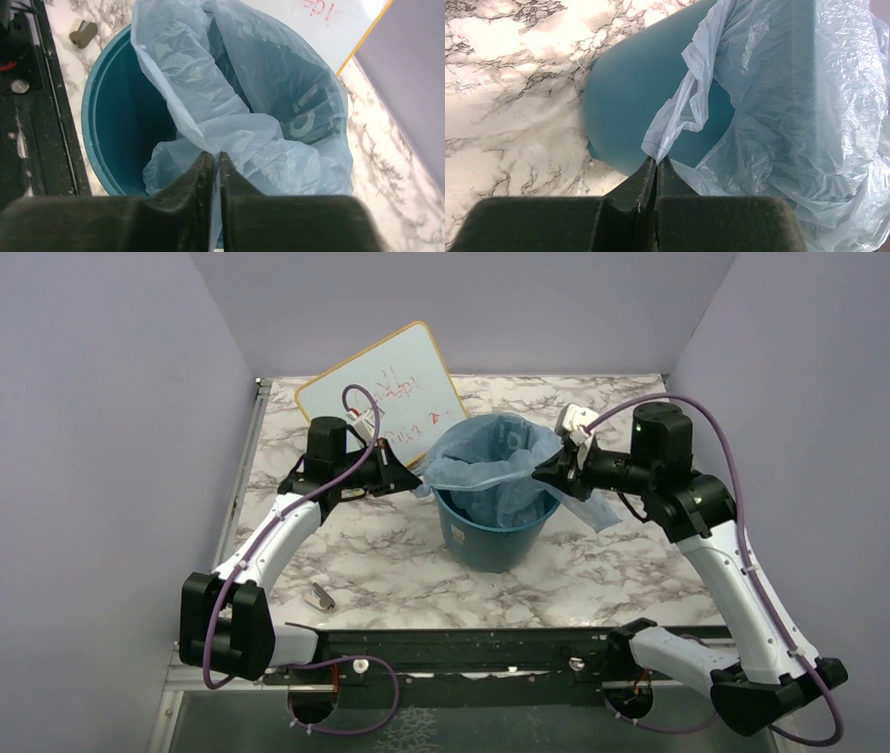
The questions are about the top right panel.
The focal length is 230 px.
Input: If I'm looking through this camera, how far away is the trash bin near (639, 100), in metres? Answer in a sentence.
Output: From the lens, the trash bin near (639, 100) is about 0.197 m away.
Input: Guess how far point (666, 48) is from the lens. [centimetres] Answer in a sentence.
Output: The z-distance from the camera to point (666, 48) is 17.7 cm.
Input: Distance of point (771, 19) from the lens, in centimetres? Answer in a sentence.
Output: Along the camera's viewing axis, point (771, 19) is 11.8 cm out.
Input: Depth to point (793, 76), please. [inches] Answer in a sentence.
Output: The z-distance from the camera to point (793, 76) is 4.4 in.
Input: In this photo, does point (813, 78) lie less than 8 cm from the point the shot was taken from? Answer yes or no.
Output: No
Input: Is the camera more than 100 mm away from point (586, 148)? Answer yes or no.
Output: Yes
